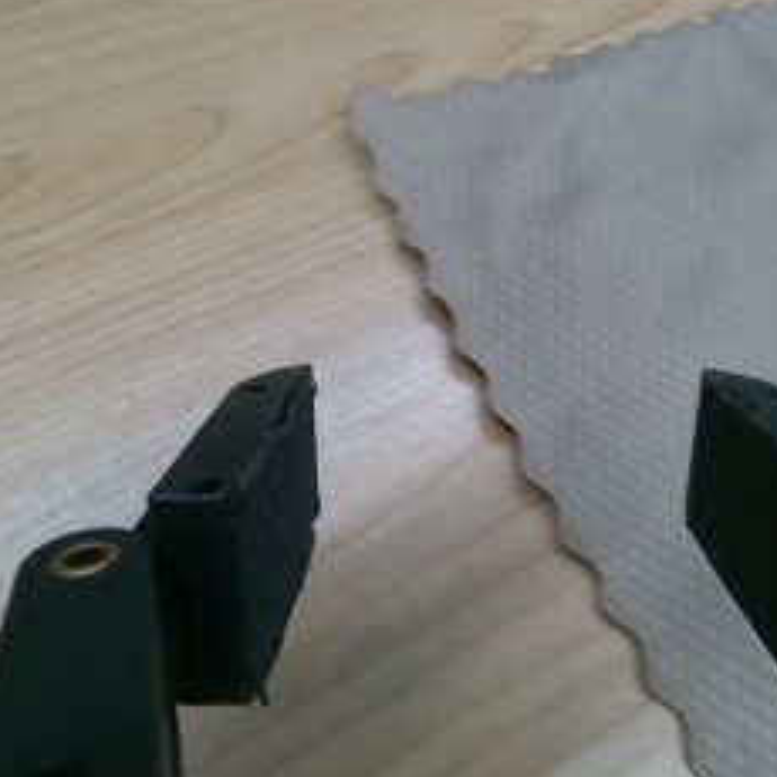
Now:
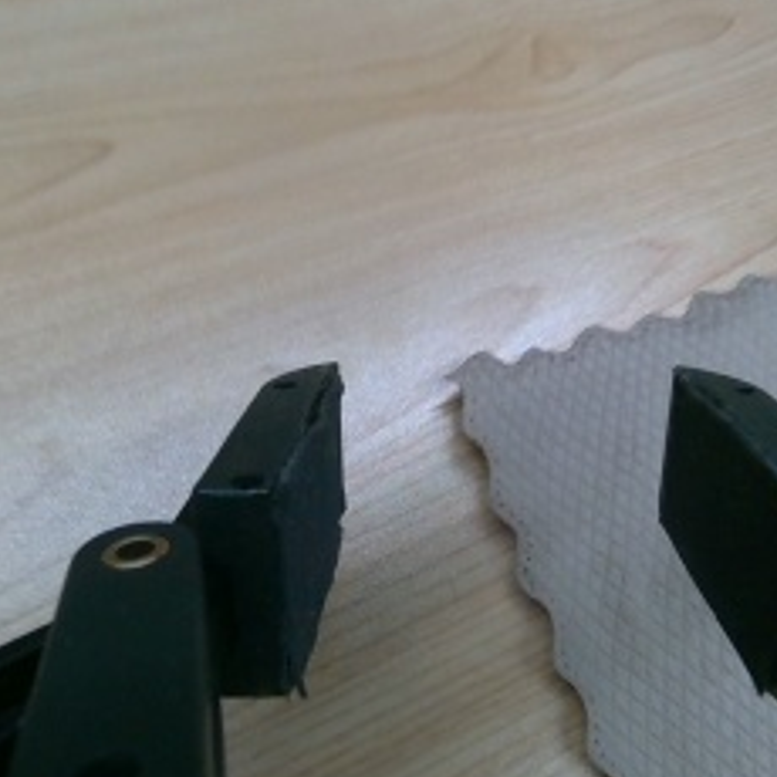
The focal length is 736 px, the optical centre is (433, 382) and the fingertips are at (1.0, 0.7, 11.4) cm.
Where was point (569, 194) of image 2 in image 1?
out of view
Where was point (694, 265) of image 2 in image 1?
[553, 38]
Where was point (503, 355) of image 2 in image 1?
[389, 93]
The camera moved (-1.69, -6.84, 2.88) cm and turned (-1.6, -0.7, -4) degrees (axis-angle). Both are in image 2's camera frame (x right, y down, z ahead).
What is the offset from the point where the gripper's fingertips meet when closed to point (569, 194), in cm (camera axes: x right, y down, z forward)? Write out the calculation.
In image 1: out of view, so can't triangulate
Depth: about 16.5 cm
Right of the camera = (x - centre x) * depth / focal length = (569 - 433) * 16.5 / 736 = 3.0 cm
Down from the camera = (y - centre y) * depth / focal length = (194 - 382) * 16.5 / 736 = -4.2 cm
Offset = (right, down, depth) - fingertips = (3.0, -4.2, 16.5) - (1.0, 0.7, 11.4) = (2.0, -4.9, 5.1) cm
Would the fingertips close on that exact spot? no
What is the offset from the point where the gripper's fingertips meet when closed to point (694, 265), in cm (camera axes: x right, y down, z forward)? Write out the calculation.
In image 1: (553, 38)
Lens distortion: small
With the camera's turn undone = (553, 38) rotated by (1.6, 0.7, 4) degrees = (589, 22)
Parallax in y = 22 - 265 = -243 px
Pixels from centre = 22 - 382 = -360 px
Depth = (focal length * move down - pixels from centre * move ahead) / parallax = (736 * (-6.84) - (-360) * 2.88) / (-243) = (-5034.24 - (-1036.8)) / (-243) = -3997.44 / (-243) = 16.5 cm
Right of the camera = (x - centre x) * depth / focal length = (694 - 433) * 16.5 / 736 = 5.9 cm
Down from the camera = (y - centre y) * depth / focal length = (265 - 382) * 16.5 / 736 = -2.6 cm
Offset = (right, down, depth) - fingertips = (5.9, -2.6, 16.5) - (1.0, 0.7, 11.4) = (4.9, -3.3, 5.1) cm
Would the fingertips close on that exact spot? no
